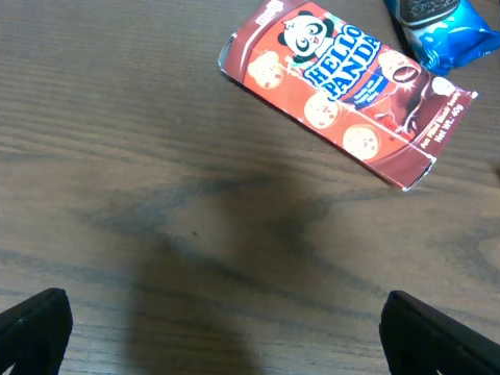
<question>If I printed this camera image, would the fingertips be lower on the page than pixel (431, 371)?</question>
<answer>no</answer>
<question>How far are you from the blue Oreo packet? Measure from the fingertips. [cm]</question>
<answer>24.1cm</answer>
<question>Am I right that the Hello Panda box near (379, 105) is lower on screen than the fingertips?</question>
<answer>no</answer>
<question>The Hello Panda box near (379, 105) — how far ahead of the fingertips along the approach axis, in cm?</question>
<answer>12.6cm</answer>
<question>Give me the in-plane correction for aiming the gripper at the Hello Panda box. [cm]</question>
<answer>right: 9.1cm / up: 2.9cm</answer>
